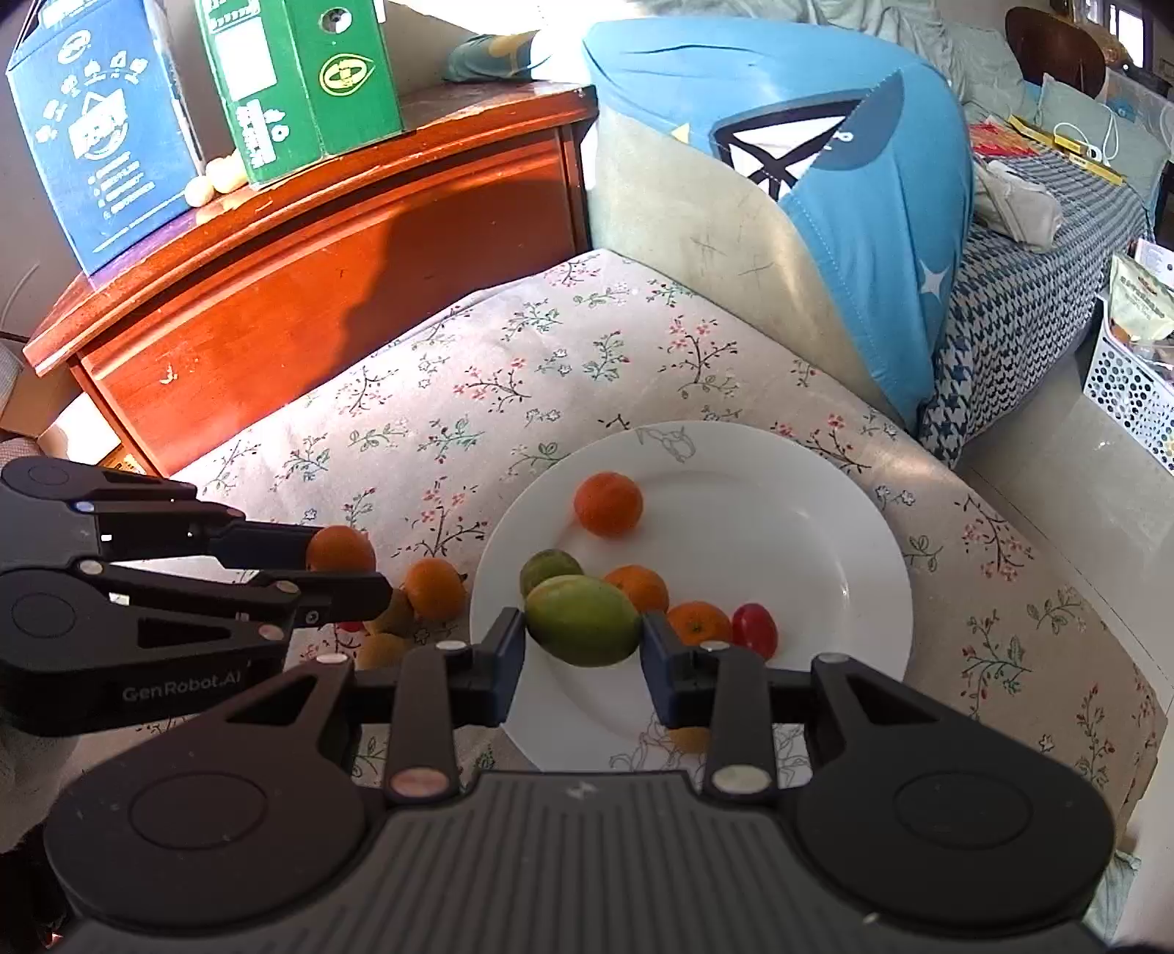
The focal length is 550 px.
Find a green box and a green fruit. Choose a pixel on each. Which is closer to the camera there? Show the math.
Green box: pixel (294, 81), depth ≈ 23.7 cm
Green fruit: pixel (584, 618), depth ≈ 13.6 cm
Depths: 13.6 < 23.7
Closer: green fruit
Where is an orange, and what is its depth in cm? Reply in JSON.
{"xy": [340, 549], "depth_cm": 18.4}
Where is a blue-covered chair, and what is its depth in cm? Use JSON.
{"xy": [808, 147], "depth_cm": 23.4}
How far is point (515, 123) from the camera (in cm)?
34.2
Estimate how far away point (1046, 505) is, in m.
0.62
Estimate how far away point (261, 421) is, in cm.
38.5
